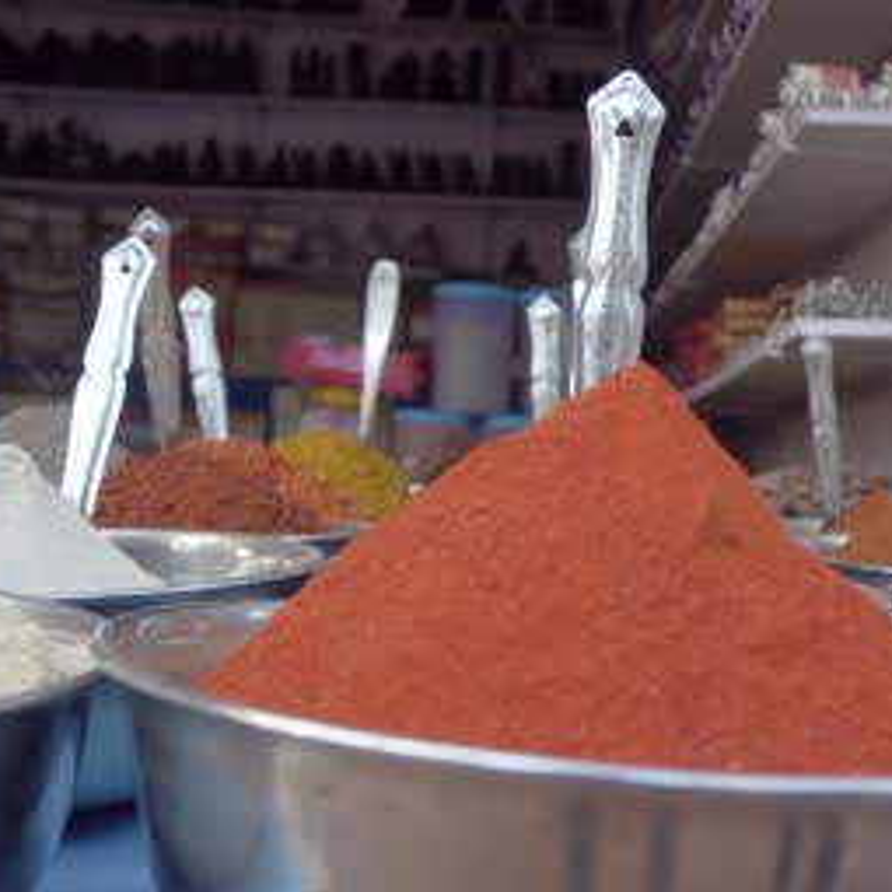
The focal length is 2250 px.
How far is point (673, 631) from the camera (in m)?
0.571
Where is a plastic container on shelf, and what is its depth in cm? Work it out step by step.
Pixel: (473, 348)
Edge pixels: (473, 285), (473, 411)
Size in the image = 411 − 285 = 126 px
Actual size ≈ 18.4 cm
Distance from the camera = focal length × actual size / size in the image = 2250 × 18.4 / 126 = 328.6 cm
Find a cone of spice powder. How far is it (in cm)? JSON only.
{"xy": [613, 620], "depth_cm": 57.1}
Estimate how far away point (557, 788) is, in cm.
50.5
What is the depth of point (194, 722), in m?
0.546
